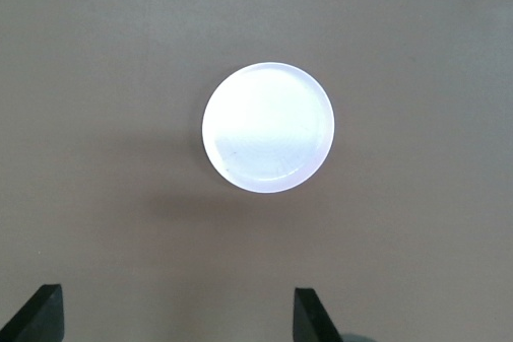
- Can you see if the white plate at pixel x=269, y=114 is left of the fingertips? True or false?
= false
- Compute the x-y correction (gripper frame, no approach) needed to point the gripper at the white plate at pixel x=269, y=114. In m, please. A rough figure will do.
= right: 0.10, up: 0.07
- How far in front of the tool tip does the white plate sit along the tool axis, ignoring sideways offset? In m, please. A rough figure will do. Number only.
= 0.41
